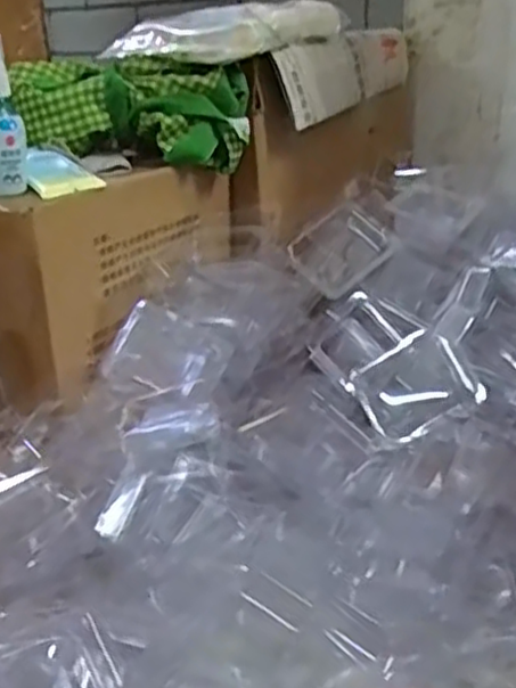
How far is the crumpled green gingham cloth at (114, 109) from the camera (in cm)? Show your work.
Endpoints: (12, 101), (249, 121)
Real span ≈ 22.1 cm
Span in the image = √((249 - 12)² + (121 - 101)²) = 238 px
Focal length ≈ 800 px
Depth = focal length · real span / span in the image = 800 · 22.1 / 238 = 74.3 cm
